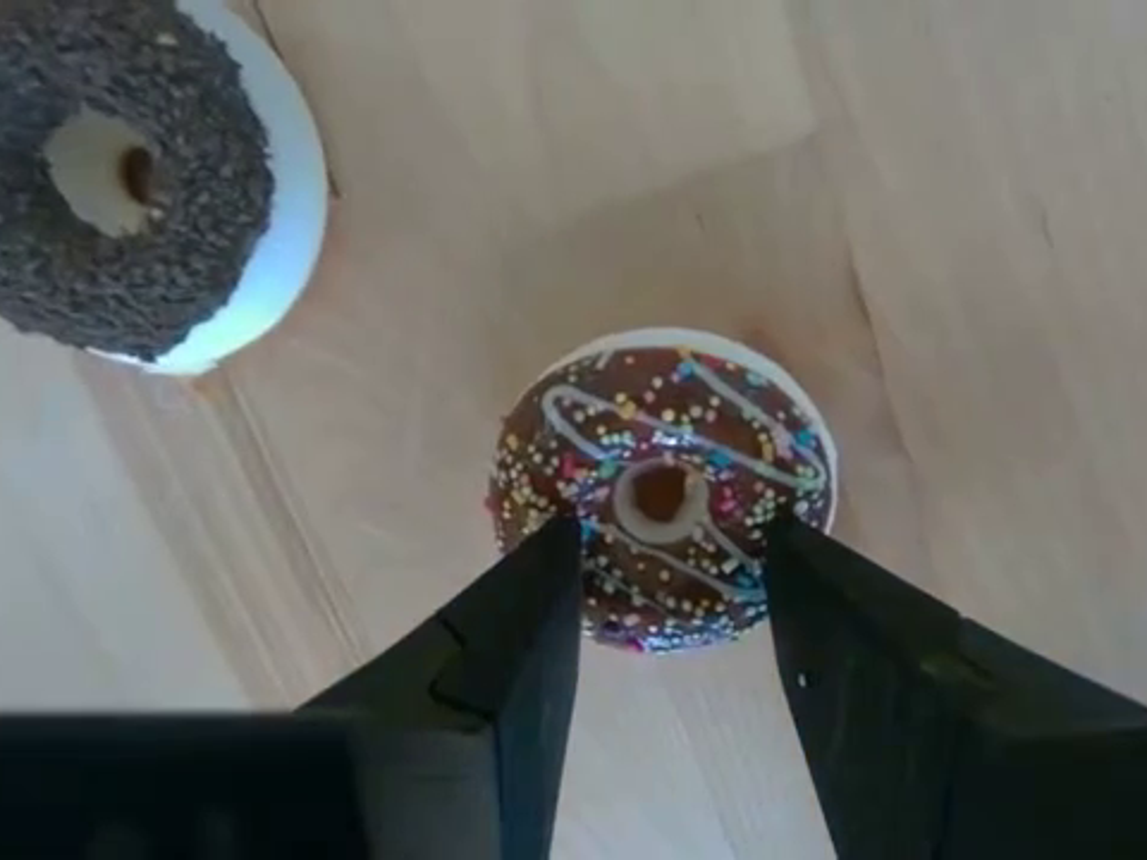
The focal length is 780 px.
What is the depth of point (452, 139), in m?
0.108
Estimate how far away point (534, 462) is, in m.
0.102
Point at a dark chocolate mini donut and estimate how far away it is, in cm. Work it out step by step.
Pixel: (665, 440)
Edges: (553, 370), (759, 576)
Apparent size = √((759 − 553)² + (576 − 370)²) = 291 px
True size ≈ 3.8 cm
Distance from the camera = focal length × true size / apparent size = 780 × 3.8 / 291 = 10.2 cm
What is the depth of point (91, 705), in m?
0.142
